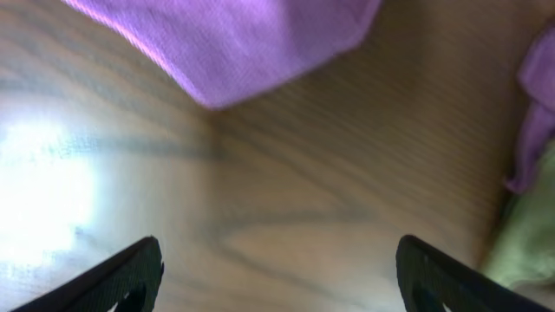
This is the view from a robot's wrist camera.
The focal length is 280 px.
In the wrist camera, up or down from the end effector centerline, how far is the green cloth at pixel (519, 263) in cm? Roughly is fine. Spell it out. nine centimetres down
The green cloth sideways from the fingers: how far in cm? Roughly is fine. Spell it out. eighteen centimetres right
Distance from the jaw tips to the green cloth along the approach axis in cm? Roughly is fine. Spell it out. nine centimetres
